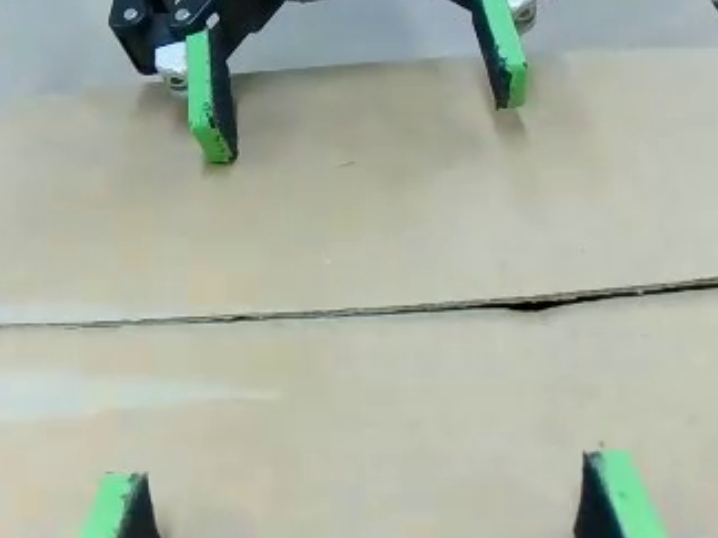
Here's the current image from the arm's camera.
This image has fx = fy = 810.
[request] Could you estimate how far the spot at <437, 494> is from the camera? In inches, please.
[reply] ~5.6 inches
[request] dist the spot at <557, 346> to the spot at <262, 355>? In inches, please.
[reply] ~2.5 inches
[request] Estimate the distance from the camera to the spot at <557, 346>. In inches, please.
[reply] ~6.6 inches
